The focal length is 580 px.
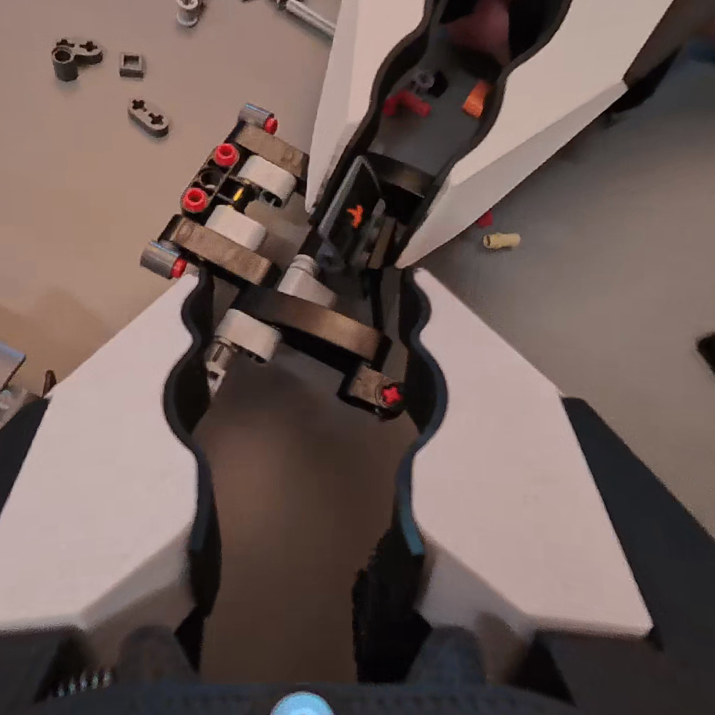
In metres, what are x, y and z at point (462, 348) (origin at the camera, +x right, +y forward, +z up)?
(0.018, 0.105, 0.002)

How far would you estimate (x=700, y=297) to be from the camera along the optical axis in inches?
9.02

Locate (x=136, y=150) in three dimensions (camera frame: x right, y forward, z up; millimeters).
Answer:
(-72, 179, 68)

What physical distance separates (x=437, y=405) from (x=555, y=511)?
0.97 inches

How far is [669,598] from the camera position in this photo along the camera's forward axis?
0.068 metres

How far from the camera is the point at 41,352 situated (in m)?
0.151

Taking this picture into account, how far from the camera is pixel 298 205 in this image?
0.613ft

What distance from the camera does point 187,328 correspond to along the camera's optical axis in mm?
106

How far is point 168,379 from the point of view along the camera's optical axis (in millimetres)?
93

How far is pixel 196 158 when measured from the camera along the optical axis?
18.4 cm

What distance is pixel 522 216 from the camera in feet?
0.711

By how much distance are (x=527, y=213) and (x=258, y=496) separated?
142 millimetres

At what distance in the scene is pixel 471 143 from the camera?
13.3 centimetres

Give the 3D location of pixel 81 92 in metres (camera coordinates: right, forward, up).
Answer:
(-0.092, 0.179, 0.089)
